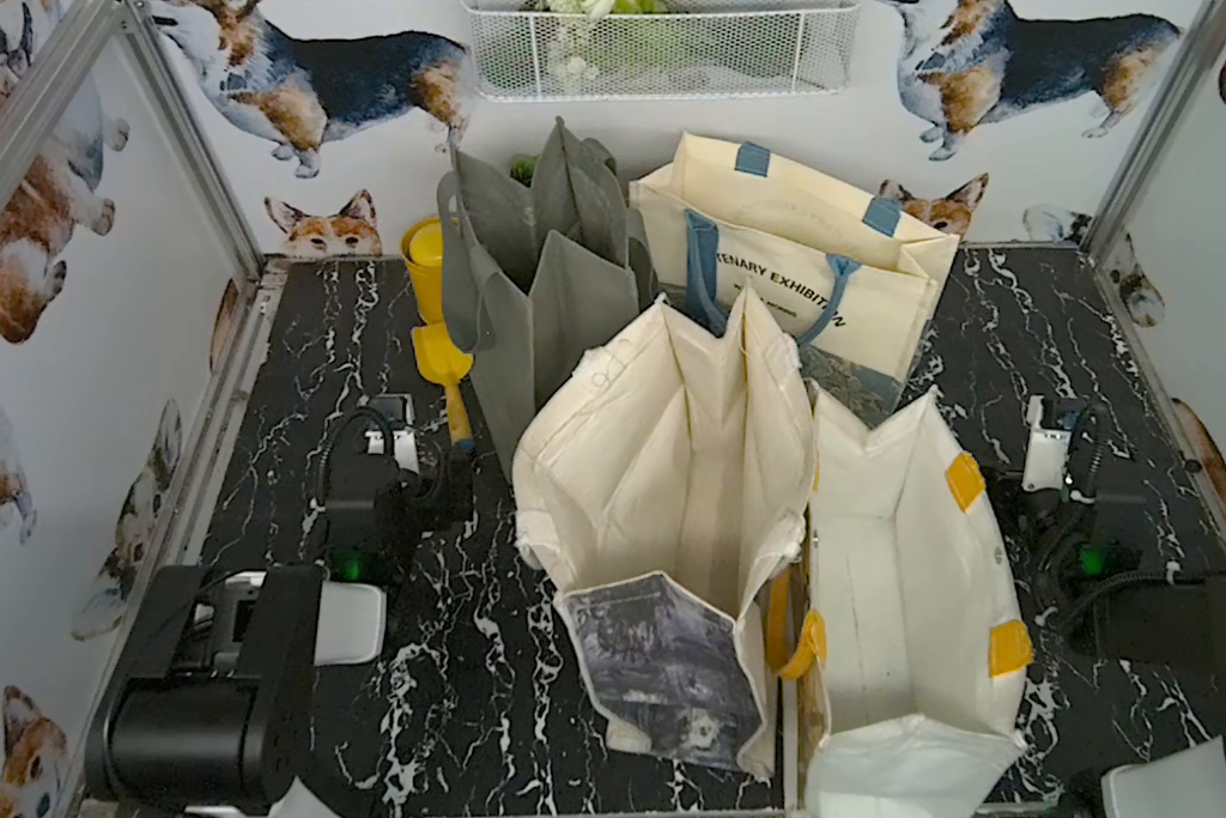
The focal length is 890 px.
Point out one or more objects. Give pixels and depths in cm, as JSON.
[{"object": "cream canvas bag with print", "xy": [666, 472], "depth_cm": 93.1}, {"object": "yellow plastic toy shovel", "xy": [445, 358], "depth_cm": 112.3}, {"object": "grey-green canvas bag", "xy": [545, 255], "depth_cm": 85.2}, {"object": "white bag with yellow handles", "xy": [905, 628], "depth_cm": 89.3}, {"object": "cream bag with blue handles", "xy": [853, 274], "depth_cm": 90.4}]
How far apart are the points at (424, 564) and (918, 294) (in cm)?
58.6
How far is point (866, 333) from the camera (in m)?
0.94
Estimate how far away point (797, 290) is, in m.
0.96
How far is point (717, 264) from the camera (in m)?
1.01
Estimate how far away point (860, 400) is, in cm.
104.8
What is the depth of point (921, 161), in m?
1.17
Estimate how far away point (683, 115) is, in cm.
112.1
